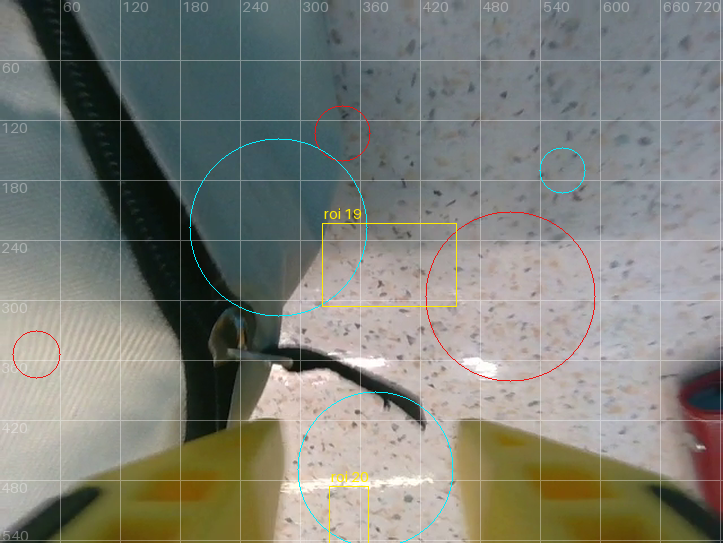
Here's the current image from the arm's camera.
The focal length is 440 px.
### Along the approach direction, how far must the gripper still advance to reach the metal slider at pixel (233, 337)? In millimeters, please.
7

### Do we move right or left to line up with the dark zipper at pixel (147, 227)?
left

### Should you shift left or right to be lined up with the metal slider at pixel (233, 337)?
left

